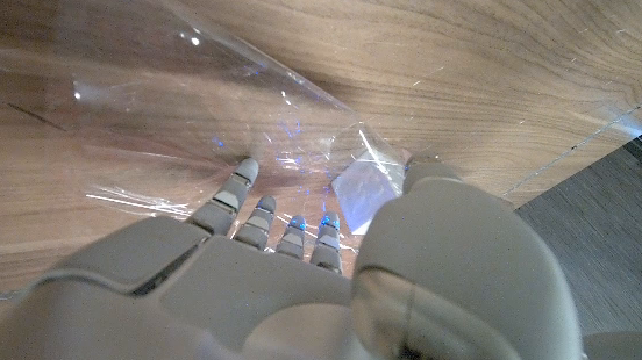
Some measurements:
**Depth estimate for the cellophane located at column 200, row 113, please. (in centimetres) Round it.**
13 centimetres

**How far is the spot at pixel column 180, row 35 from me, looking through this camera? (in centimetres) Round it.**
11 centimetres

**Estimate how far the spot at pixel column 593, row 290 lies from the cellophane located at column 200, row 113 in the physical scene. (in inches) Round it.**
81 inches

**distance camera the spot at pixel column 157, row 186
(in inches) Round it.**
6 inches

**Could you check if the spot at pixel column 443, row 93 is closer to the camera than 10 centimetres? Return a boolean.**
false

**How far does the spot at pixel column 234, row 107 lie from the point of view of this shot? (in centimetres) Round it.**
13 centimetres

